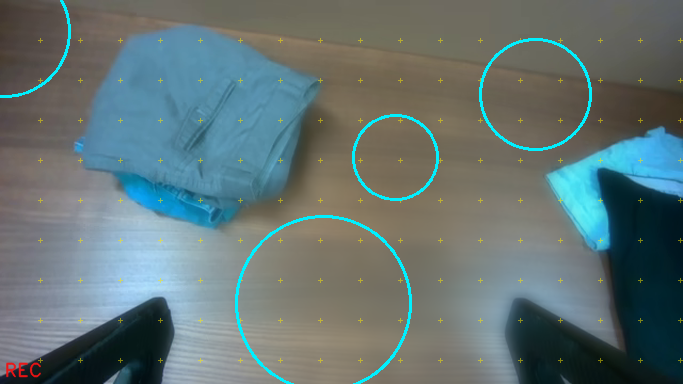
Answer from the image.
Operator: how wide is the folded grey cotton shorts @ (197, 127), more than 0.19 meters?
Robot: Yep
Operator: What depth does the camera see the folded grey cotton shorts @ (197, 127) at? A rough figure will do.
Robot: 0.46 meters
